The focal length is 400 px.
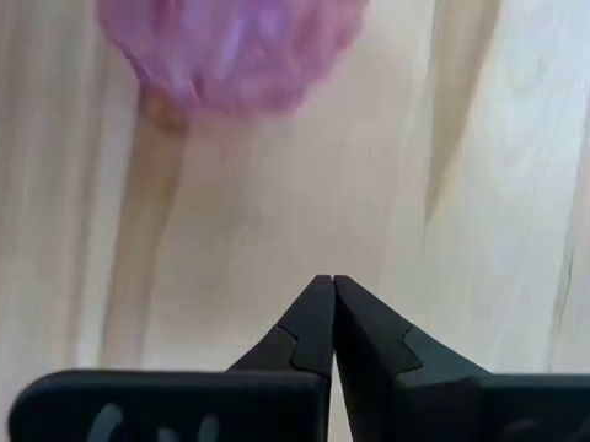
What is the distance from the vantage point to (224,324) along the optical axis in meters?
0.129

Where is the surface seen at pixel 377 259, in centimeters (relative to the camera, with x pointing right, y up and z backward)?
(3.0, -1.4, -14.4)

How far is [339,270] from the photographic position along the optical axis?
0.140 metres

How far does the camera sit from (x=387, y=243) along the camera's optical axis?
5.72 inches

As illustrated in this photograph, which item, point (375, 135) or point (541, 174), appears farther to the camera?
point (541, 174)

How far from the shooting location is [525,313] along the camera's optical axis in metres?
0.167

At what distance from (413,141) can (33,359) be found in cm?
14.1

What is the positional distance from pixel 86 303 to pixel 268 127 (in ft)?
0.253

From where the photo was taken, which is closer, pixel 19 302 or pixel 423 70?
pixel 19 302

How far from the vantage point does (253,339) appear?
132 mm

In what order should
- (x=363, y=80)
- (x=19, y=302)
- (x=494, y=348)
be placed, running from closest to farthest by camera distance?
(x=19, y=302), (x=363, y=80), (x=494, y=348)

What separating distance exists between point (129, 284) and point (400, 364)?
8.9cm

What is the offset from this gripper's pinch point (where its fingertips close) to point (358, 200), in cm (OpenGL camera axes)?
(1.1, 2.7, -3.1)

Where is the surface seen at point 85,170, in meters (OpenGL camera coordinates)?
(-0.060, 0.015, -0.114)

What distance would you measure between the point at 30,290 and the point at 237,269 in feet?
0.194

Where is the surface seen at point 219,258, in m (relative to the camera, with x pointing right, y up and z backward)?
(-0.024, -0.012, -0.127)

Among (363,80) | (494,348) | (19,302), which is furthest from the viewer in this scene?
(494,348)

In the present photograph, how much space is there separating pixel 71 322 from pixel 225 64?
90 millimetres

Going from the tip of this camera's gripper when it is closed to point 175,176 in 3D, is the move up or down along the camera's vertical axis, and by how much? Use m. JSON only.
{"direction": "up", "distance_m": 0.034}

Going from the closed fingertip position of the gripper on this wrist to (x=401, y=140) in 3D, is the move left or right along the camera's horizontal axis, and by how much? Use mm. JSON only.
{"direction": "right", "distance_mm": 27}

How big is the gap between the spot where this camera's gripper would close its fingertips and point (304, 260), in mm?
29

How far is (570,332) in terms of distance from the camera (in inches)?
6.93

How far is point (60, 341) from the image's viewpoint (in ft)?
0.378

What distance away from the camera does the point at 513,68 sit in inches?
6.19

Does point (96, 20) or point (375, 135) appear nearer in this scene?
point (96, 20)

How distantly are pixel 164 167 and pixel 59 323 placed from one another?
5.4cm

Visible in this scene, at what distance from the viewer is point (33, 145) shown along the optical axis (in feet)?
0.361
